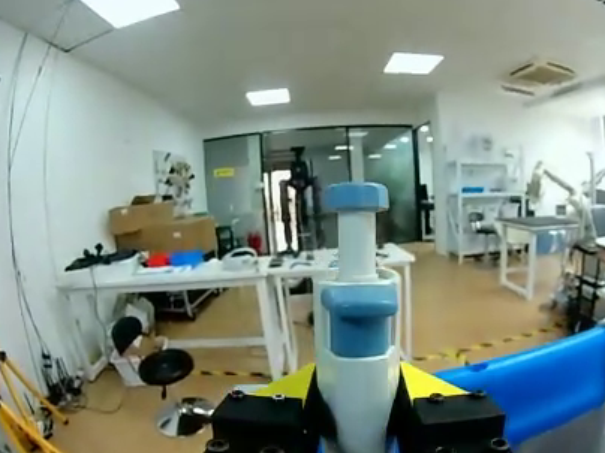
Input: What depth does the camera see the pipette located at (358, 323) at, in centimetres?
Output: 9.6 centimetres
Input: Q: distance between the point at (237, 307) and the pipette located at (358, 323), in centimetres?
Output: 335.6 centimetres
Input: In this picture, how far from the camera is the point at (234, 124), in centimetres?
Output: 566.7 centimetres
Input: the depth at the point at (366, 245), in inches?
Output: 4.1 inches
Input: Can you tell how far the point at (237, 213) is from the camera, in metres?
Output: 5.866 metres
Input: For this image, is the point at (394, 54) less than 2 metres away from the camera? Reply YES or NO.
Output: NO
